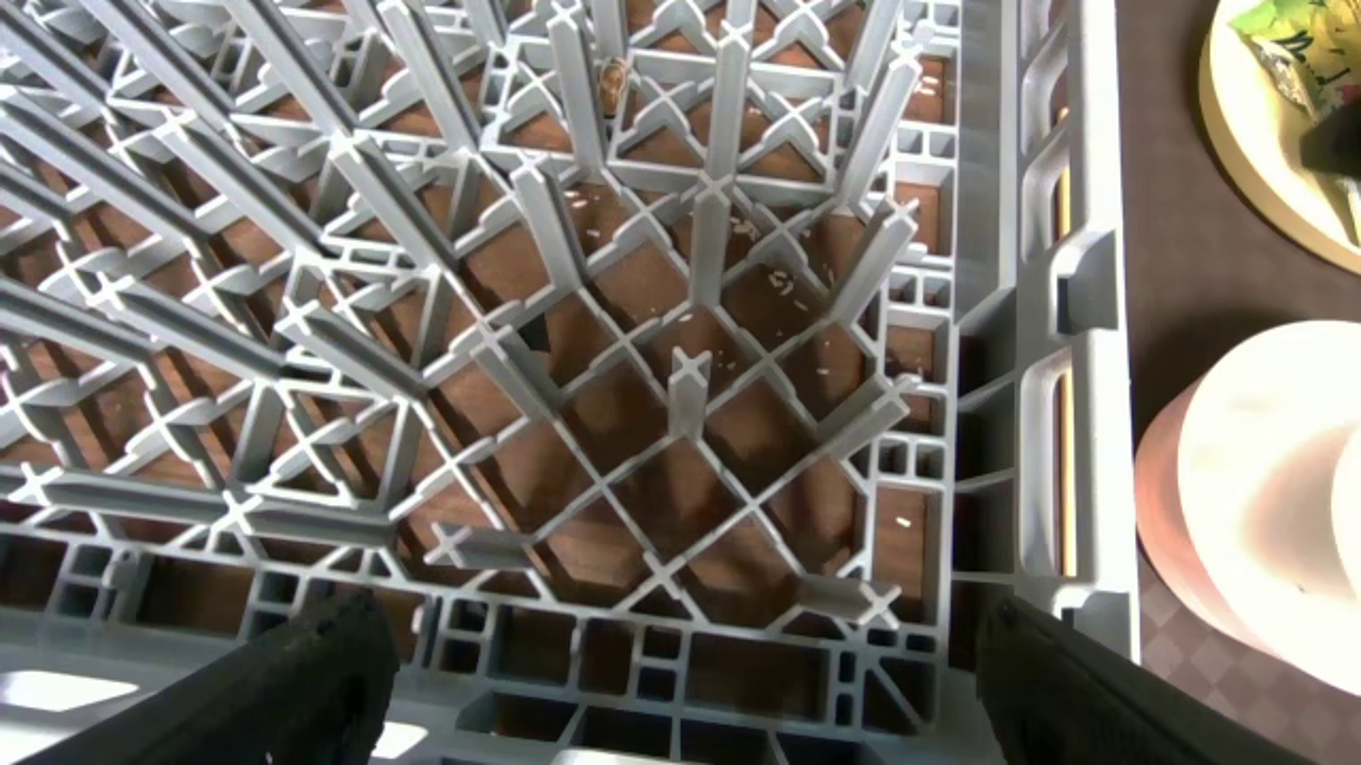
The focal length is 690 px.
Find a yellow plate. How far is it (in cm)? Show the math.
Pixel: (1255, 120)
Opposite edges: (1226, 165), (1304, 131)
Size in pixels = √((1304 − 1226)² + (165 − 131)²) = 85 px
Actual size ≈ 3.7 cm
Distance = focal length × actual size ÷ size in pixels = 690 × 3.7 ÷ 85 = 30.0 cm
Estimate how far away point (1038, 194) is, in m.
0.23
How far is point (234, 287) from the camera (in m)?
0.27
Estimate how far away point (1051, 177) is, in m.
0.23
